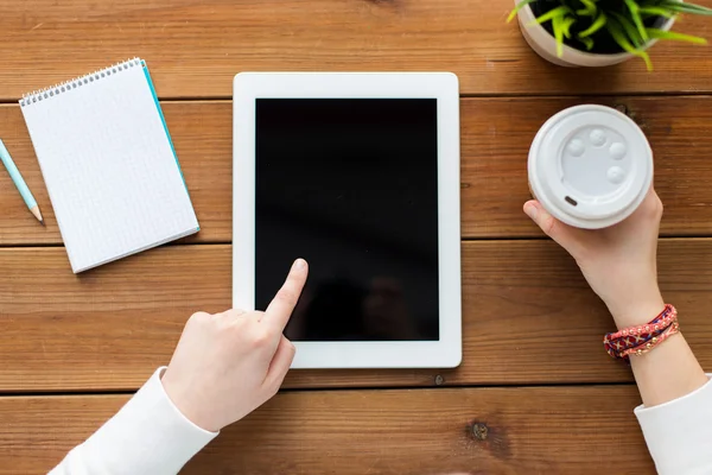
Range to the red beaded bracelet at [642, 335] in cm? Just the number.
72.6
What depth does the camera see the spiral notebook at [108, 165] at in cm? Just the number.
76.1
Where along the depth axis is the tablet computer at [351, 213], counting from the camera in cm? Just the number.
75.2
